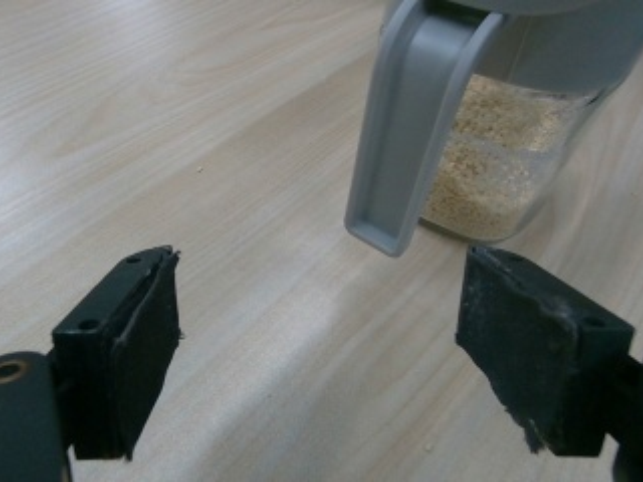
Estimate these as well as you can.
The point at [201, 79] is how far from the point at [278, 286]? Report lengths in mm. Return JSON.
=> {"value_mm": 147}
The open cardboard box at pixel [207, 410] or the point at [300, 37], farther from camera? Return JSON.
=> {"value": null}
